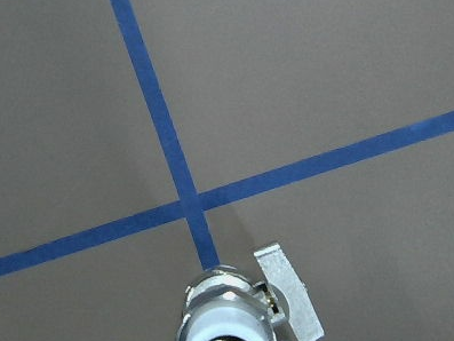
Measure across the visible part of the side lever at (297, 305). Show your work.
Actual size ≈ 4.8 cm
Endpoints: (267, 247), (315, 340)
Size in the image = √((315 − 267)² + (340 − 247)²) = 105 px
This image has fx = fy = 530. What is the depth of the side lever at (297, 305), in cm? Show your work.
Depth = focal length × actual size / size in the image = 530 × 4.8 / 105 = 24.2 cm
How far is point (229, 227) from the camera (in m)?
0.285
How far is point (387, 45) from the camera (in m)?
0.275
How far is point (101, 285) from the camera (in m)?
0.293
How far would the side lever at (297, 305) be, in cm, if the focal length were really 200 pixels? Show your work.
Depth = focal length × actual size / size in the image = 200 × 4.8 / 105 = 9.1 cm
